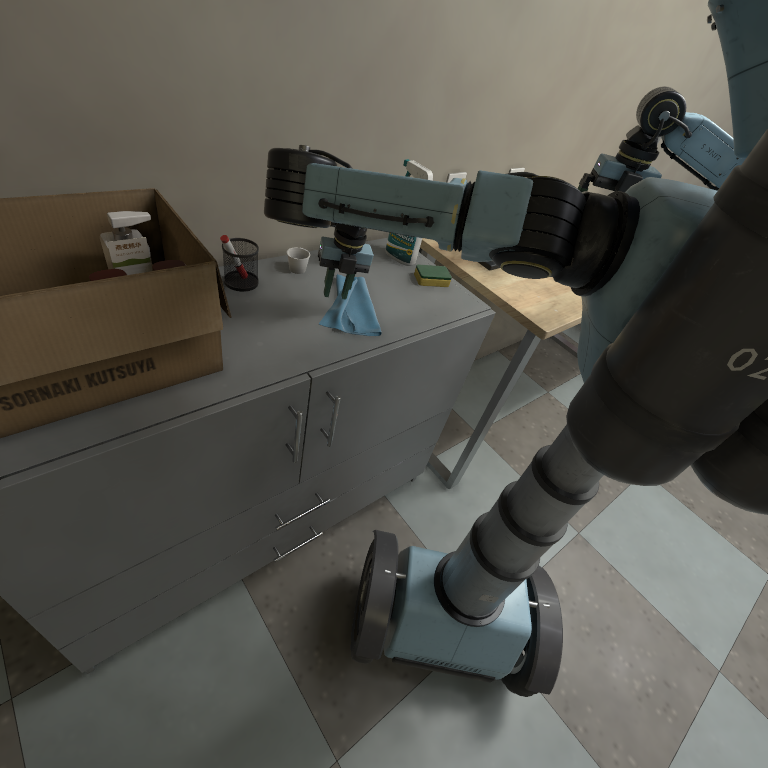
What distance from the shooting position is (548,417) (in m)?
2.29

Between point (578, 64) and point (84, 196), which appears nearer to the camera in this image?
point (84, 196)

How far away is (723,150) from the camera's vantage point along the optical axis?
2.492 ft

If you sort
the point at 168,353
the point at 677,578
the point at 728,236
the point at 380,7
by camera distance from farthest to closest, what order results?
the point at 677,578 > the point at 380,7 > the point at 168,353 > the point at 728,236

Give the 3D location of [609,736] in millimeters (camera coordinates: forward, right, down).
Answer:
(1324, 679, 1061)

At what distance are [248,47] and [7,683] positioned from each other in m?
1.62

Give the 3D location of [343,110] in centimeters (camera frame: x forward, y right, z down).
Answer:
(105.6, -9.7, -65.7)

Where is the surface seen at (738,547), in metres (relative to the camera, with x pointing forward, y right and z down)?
(1.931, 1.557, 0.718)

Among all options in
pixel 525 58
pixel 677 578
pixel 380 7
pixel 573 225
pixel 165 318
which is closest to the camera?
pixel 573 225

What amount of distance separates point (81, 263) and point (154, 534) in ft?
1.84

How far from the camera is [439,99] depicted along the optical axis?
1204 mm

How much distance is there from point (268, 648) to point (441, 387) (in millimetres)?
935

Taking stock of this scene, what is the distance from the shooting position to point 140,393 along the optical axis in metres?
0.78

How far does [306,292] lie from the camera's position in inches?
43.93

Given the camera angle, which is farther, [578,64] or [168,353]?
[578,64]

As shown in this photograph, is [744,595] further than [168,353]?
Yes

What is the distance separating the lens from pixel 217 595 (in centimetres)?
138.4

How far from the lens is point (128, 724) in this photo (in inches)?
44.49

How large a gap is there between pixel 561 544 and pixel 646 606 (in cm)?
35.1

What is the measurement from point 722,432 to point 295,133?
101.6 cm

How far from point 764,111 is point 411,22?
874 millimetres

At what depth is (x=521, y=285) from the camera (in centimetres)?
137.5

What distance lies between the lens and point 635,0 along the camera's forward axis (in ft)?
4.66
